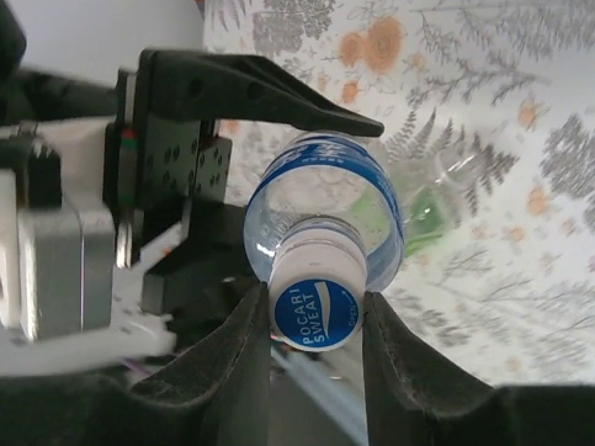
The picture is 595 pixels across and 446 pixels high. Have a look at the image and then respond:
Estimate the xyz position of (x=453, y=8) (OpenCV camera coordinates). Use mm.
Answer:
(116, -159, 355)

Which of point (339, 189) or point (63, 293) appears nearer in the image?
point (63, 293)

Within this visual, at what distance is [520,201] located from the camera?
324mm

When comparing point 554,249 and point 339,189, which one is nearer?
point 339,189

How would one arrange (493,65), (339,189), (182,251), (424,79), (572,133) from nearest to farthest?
(339,189) < (182,251) < (572,133) < (493,65) < (424,79)

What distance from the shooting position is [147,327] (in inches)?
18.45

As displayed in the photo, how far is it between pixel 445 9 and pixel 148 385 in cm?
36.7

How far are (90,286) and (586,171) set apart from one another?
0.28m

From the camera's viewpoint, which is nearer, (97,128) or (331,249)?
(331,249)

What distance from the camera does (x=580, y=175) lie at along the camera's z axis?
11.38 inches

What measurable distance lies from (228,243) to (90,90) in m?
0.09

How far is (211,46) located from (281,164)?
21.91 inches

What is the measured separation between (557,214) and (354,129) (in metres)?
0.16

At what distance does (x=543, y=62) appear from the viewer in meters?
0.30

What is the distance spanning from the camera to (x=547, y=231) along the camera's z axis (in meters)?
0.31

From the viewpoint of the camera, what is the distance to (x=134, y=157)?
0.19m

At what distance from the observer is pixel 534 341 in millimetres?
324

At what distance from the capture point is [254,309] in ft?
0.40

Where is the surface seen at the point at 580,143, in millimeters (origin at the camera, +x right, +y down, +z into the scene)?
(174, -49, 288)

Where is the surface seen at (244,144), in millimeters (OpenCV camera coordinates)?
(-67, -100, 627)

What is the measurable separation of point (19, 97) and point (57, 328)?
0.12 m

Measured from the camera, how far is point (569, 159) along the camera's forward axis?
0.965ft

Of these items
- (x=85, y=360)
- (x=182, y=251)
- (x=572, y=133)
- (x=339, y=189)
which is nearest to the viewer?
(x=339, y=189)
